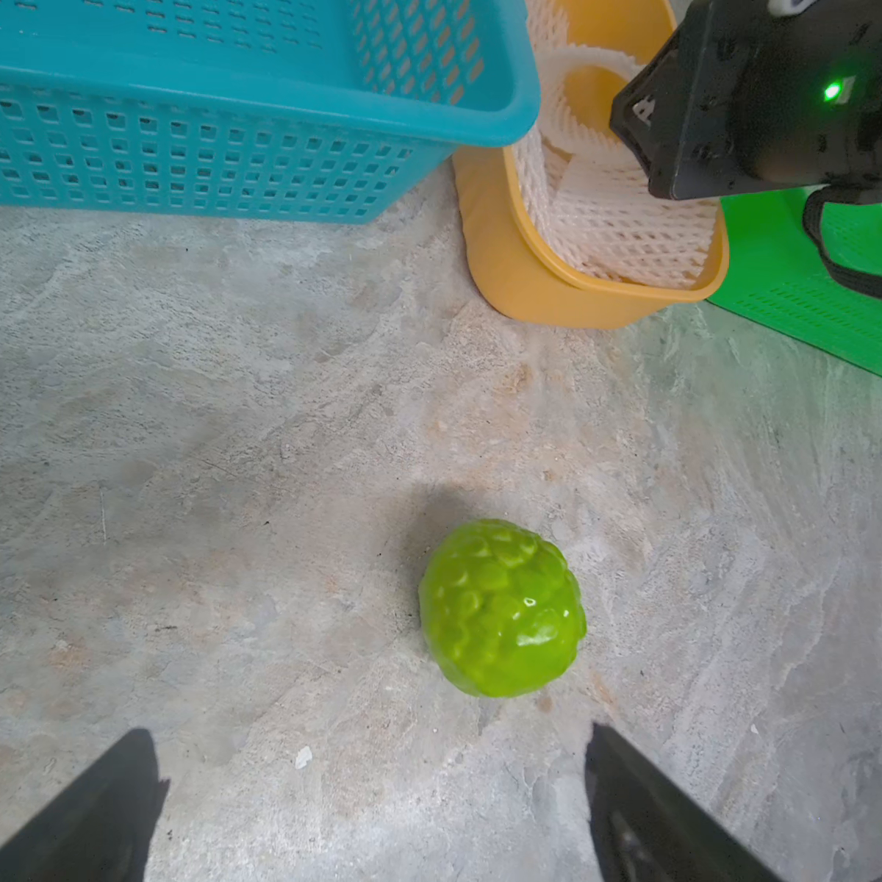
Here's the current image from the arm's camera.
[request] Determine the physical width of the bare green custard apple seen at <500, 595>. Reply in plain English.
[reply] The bare green custard apple seen at <500, 595> has a width of 6.9cm.
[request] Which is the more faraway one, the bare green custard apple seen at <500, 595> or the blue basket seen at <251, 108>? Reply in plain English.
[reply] Between the blue basket seen at <251, 108> and the bare green custard apple seen at <500, 595>, the one that lies farther from the camera is the bare green custard apple.
